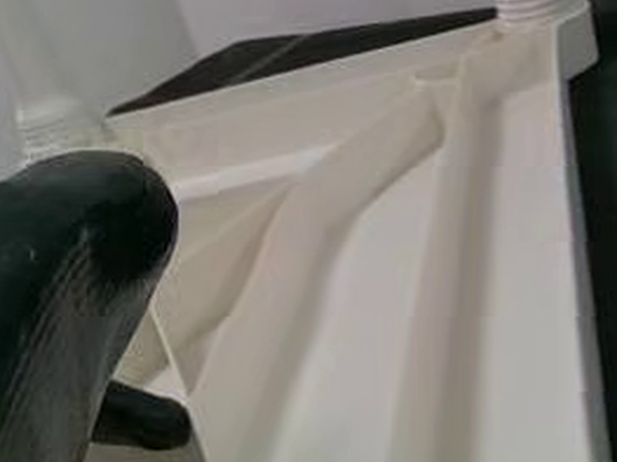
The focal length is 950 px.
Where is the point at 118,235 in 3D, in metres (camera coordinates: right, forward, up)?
(-0.016, 0.083, 0.000)

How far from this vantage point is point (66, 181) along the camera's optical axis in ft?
0.280

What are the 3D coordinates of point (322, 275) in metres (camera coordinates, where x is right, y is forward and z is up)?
(0.006, 0.396, -0.017)

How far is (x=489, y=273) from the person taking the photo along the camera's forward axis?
335 mm

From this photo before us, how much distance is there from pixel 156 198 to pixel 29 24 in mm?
601

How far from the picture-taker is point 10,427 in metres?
0.068

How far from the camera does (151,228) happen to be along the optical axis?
0.091 m

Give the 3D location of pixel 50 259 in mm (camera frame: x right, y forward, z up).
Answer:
(-19, 73, -2)

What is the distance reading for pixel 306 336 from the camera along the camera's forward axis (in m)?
0.365

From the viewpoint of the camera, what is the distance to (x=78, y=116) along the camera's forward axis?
0.667 m

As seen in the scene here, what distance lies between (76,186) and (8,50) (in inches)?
24.08

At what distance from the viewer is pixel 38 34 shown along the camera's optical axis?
65.7 cm

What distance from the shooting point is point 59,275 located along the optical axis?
7.3cm

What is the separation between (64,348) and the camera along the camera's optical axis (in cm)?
7.5
